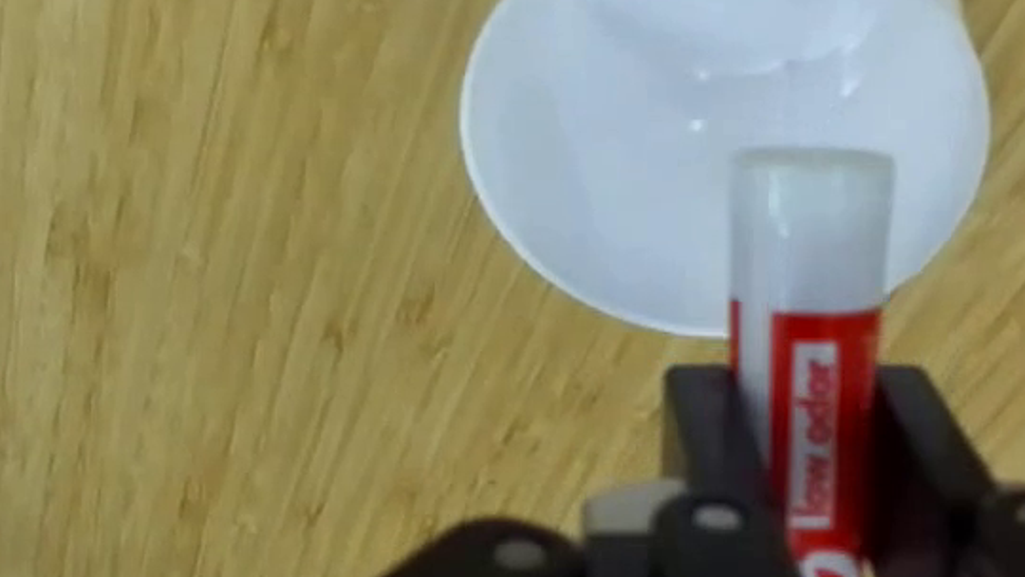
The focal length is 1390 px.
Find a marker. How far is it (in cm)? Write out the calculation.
Pixel: (813, 194)
Opposite edges: (738, 386), (872, 393)
Apparent size = sqrt((872 - 738)**2 + (393 - 386)**2) = 134 px
True size ~ 1.5 cm
Distance from the camera = focal length * true size / apparent size = 1390 * 1.5 / 134 = 15.6 cm
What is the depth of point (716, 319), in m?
0.22
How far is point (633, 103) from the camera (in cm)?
23.9
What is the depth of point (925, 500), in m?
0.14
